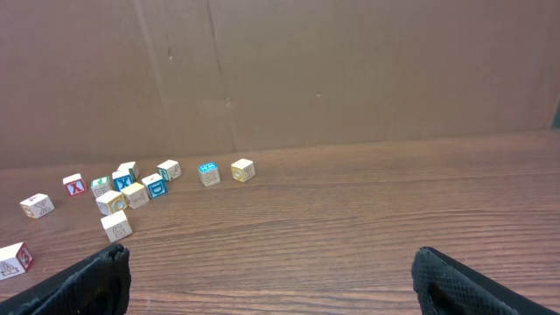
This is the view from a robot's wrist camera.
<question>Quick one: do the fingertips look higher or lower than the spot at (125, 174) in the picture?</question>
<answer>lower</answer>
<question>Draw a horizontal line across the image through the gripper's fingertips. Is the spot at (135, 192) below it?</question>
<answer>no</answer>
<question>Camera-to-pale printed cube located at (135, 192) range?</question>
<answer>47.3cm</answer>
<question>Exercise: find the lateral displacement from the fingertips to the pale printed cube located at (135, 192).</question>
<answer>left by 24.1cm</answer>
